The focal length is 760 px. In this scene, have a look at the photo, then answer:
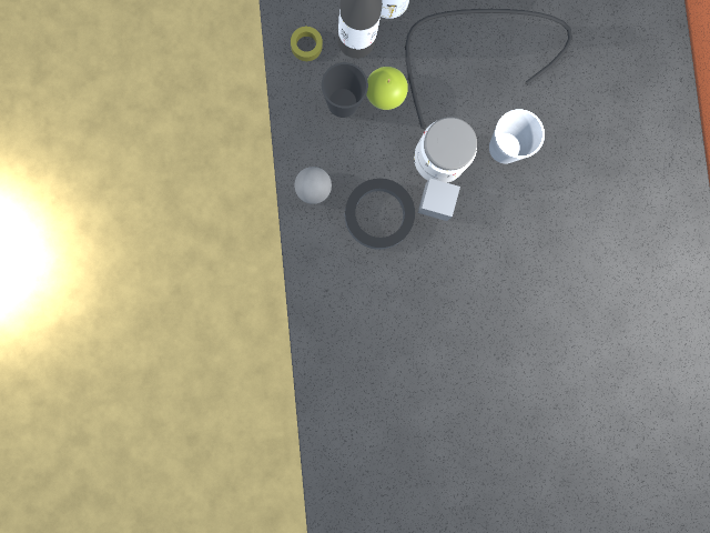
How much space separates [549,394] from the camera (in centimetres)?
118.2

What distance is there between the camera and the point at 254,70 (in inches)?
84.71

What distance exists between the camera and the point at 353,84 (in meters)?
1.174

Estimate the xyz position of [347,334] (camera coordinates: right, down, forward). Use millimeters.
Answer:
(-11, 106, 1174)

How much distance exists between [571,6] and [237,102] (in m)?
1.138

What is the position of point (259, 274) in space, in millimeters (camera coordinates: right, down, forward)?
(-267, 23, 2107)

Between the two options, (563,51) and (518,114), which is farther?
(563,51)

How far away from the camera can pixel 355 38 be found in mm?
1125

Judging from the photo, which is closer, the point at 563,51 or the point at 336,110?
the point at 336,110

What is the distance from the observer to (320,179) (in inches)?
44.71

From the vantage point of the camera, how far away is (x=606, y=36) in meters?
1.232

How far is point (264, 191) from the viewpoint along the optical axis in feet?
6.976

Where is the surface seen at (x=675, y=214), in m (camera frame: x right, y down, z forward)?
(0.509, -0.082, 1.214)

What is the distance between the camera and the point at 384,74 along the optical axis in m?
1.148

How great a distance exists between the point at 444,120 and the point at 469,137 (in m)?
0.044

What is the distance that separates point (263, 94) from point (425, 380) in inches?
48.56

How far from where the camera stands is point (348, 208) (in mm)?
1165

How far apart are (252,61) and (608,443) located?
146.6 cm

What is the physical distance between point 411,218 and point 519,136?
21.7 cm

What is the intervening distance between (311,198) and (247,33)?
1185 mm
